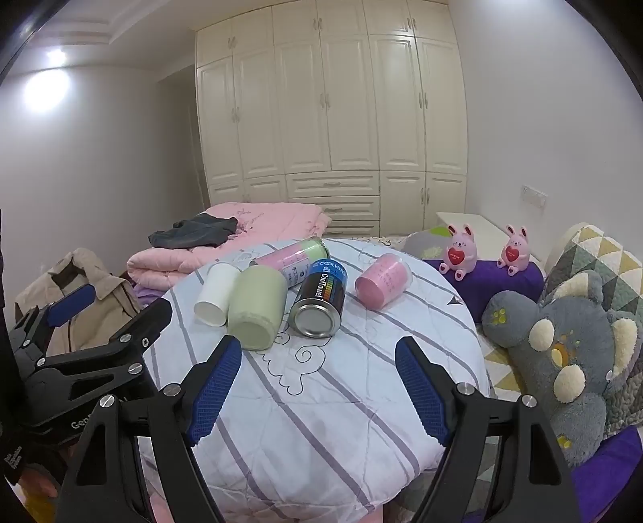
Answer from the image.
Prompt: is pixel (196,136) closer than 1.6 metres to the camera
Response: No.

Prompt: Which is the more distant of pixel (226,169) and pixel (456,326)?
Response: pixel (226,169)

Prompt: Of pixel (263,135) and pixel (524,281), which sits deeper in the scene?
Response: pixel (263,135)

Prompt: Is the camera more than 1 metre away from pixel (356,87)?
Response: Yes.

Prompt: I'd like to know the distance between pixel (263,135) and pixel (356,87). Measure in m. Digits only.
Response: 0.88

